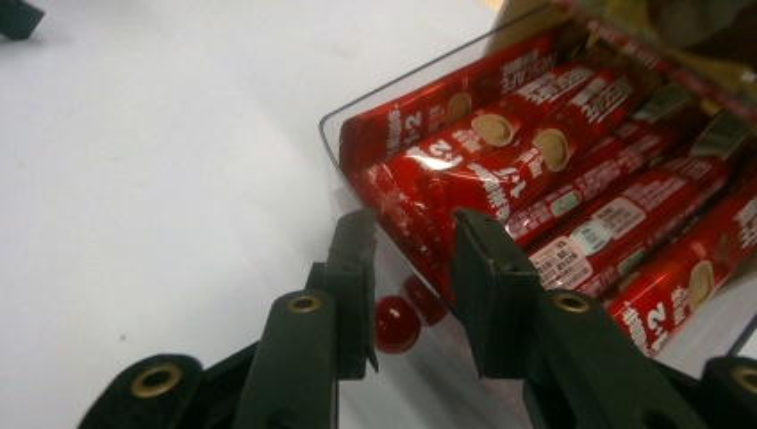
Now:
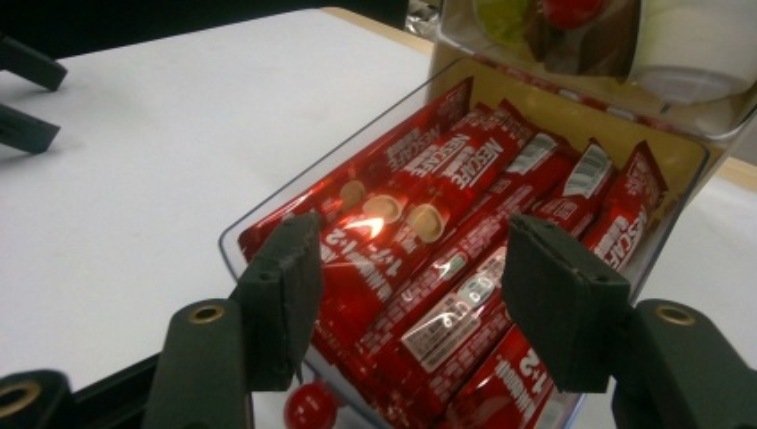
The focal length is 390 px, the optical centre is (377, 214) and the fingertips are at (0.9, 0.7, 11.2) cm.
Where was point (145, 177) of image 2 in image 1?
[138, 92]
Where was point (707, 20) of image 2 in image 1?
out of view
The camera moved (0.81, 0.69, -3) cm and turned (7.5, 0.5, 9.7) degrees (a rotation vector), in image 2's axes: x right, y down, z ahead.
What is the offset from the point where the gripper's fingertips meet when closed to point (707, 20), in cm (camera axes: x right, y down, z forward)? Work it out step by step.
In image 1: out of view, so can't triangulate
Estimated depth ≈ 11.8 cm
Right of the camera = (x - centre x) * depth / focal length = (707 - 377) * 11.8 / 390 = 10.0 cm
Down from the camera = (y - centre y) * depth / focal length = (20 - 214) * 11.8 / 390 = -5.9 cm
Offset = (right, down, depth) - fingertips = (10.0, -5.9, 11.8) - (0.9, 0.7, 11.2) = (9.1, -6.6, 0.6) cm
If I closed now, would that point be between the fingertips? no
